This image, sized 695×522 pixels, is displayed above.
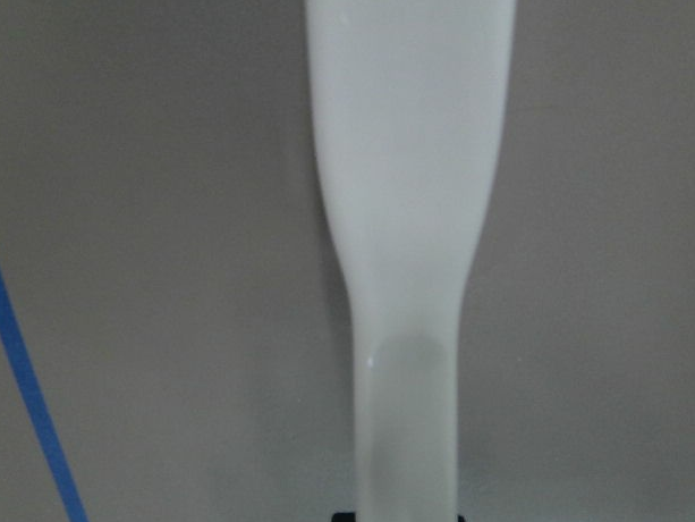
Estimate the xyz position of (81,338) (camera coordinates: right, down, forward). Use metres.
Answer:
(-0.123, 0.036, 0.243)

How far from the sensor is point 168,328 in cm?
24.2

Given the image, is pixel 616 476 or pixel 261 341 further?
pixel 616 476

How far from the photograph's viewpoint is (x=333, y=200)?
6.95 inches

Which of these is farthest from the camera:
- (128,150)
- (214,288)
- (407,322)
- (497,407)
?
(497,407)

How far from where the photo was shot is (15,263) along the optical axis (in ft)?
0.748

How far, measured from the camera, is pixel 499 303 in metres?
0.239

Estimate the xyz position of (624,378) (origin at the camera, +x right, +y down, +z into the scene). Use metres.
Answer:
(0.136, 0.058, 0.256)

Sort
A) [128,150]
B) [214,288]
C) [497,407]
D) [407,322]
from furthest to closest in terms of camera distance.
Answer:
[497,407] → [214,288] → [128,150] → [407,322]

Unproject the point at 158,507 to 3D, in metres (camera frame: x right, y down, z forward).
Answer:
(-0.102, 0.134, 0.285)

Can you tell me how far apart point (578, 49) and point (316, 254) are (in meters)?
0.131

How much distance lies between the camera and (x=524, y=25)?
193mm

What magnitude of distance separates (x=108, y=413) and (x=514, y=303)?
0.203 meters

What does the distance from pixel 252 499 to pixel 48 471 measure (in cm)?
10.7

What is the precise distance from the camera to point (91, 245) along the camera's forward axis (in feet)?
0.739

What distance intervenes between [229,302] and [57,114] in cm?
10.1

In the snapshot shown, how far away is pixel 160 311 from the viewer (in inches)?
9.39

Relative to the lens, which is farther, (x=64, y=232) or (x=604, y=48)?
(x=64, y=232)

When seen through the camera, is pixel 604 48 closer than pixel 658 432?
Yes

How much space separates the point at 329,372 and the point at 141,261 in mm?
100

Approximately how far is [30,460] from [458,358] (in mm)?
225

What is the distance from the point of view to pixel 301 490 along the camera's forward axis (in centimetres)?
28.1

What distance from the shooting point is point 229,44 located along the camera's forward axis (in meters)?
0.194
